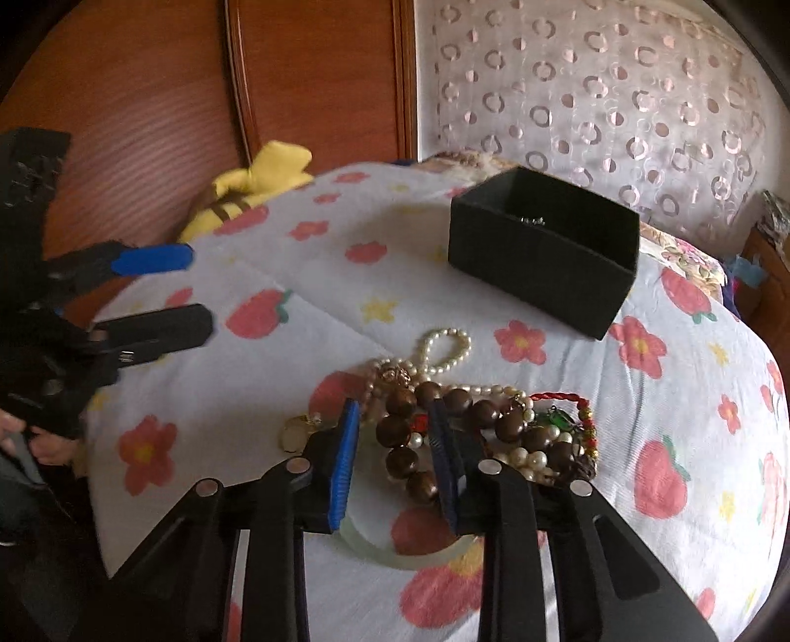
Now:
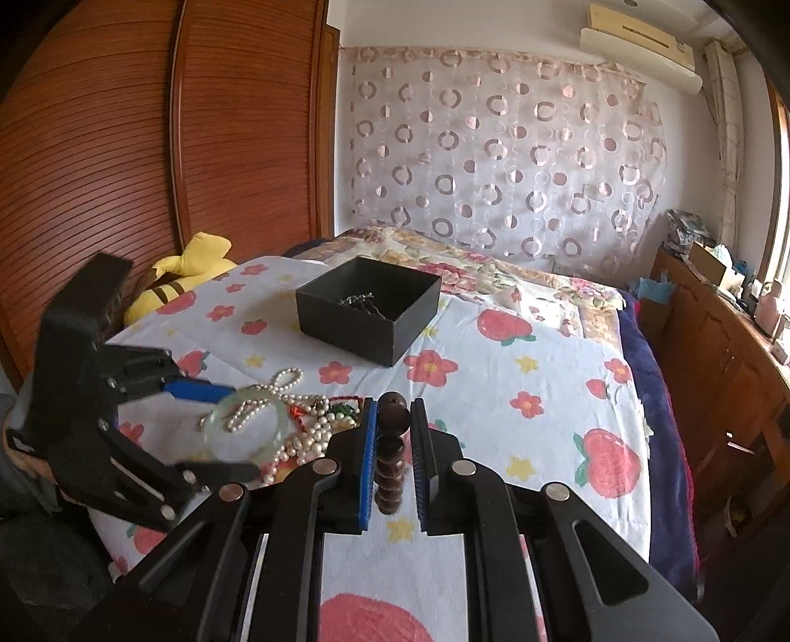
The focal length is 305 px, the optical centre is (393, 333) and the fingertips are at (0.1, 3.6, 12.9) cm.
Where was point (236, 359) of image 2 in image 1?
[343, 304]
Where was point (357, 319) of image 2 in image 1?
[562, 252]
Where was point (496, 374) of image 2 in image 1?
[701, 366]
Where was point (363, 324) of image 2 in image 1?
[572, 262]
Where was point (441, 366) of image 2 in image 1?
[651, 346]
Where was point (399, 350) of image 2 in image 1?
[614, 313]
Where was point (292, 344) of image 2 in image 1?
[436, 284]
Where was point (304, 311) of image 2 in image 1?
[461, 231]
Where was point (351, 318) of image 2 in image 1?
[553, 249]
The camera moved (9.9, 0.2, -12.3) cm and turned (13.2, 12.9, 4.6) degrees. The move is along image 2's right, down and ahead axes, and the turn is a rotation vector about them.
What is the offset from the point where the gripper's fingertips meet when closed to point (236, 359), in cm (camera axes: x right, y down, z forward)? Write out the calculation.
Match in image 1: (343, 304)
Lens distortion: too large to triangulate
Depth by eye ≈ 31.1 cm
Right of the camera ≈ -17.7 cm
Down from the camera ≈ 3.0 cm
From the fingertips = (right, down, depth) - fingertips = (-17.7, 3.0, 31.1) - (0.1, 3.6, 12.9) = (-17.8, -0.6, 18.2) cm
Between the fingers? no
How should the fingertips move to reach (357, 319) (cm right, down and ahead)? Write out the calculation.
Match in image 1: (562, 252)
Lens distortion: too large to triangulate
Depth by eye ≈ 30.0 cm
Right of the camera = (x - centre x) * depth / focal length = (357 - 393) * 30.0 / 305 = -3.5 cm
Down from the camera = (y - centre y) * depth / focal length = (319 - 333) * 30.0 / 305 = -1.4 cm
From the fingertips = (right, down, depth) - fingertips = (-3.5, -1.4, 30.0) - (0.1, 3.6, 12.9) = (-3.6, -5.0, 17.1) cm
Between the fingers? no
